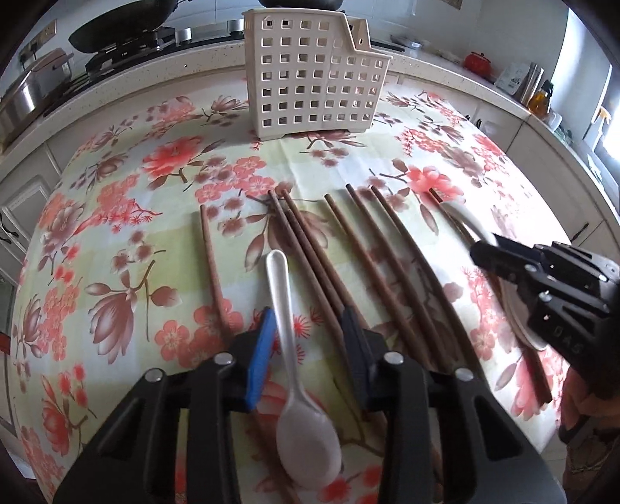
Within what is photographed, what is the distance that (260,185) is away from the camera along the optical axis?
0.200m

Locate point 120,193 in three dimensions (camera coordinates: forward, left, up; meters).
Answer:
(0.188, 0.199, 0.065)

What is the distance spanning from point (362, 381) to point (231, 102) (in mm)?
387

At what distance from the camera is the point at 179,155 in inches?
8.74

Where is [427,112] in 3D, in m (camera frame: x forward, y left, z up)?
(0.360, -0.230, 0.277)

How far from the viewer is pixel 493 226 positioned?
8.05 inches

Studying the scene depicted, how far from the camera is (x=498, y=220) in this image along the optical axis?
21.2 cm

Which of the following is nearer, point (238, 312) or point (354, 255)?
point (238, 312)

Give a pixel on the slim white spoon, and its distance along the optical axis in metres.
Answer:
(309, 441), 0.087 metres

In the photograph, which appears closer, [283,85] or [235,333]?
[235,333]

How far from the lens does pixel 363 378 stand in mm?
71

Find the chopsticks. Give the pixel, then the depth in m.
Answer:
(323, 265), 0.158 m

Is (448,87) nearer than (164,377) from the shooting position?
No

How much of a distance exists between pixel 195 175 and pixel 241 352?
18.7cm

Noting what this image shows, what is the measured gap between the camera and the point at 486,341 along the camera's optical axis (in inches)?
5.42

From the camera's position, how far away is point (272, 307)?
0.471 feet

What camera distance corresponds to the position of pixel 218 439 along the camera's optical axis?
0.140 feet

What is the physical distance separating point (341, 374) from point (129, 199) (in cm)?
24.1

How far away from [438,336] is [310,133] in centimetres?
24.2
